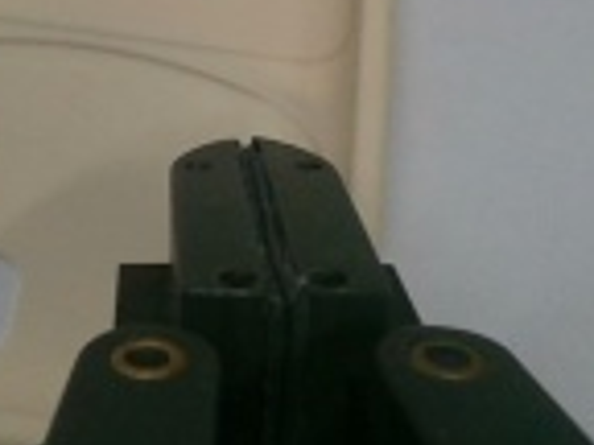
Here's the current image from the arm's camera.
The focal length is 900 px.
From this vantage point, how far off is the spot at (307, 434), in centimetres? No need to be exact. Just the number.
8
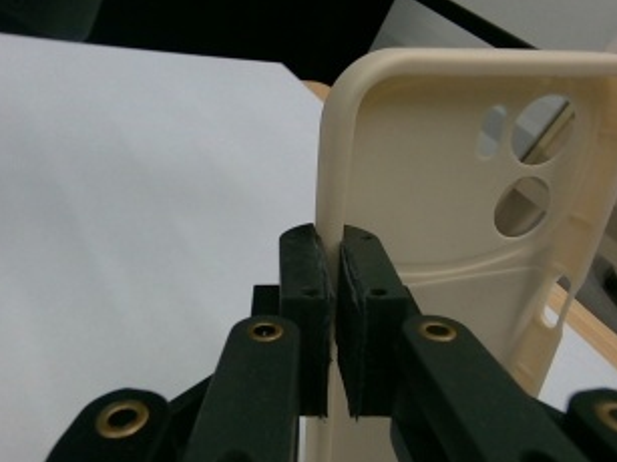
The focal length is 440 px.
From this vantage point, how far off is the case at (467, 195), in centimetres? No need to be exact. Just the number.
14
